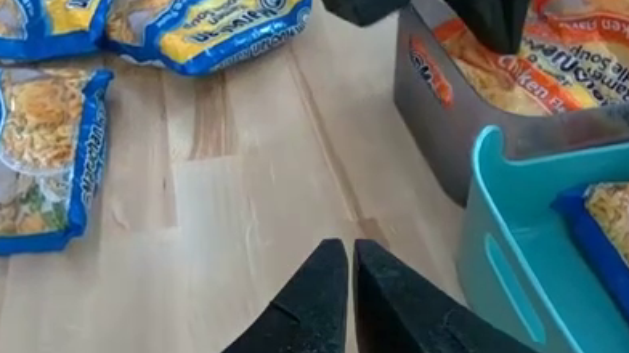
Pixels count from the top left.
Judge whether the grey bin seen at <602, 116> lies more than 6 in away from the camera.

Yes.

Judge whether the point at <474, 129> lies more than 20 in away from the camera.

No.

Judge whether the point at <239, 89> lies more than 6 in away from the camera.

Yes.

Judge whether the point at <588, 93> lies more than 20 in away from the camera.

No.

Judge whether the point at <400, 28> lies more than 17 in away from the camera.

No.

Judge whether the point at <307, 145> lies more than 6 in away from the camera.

Yes.

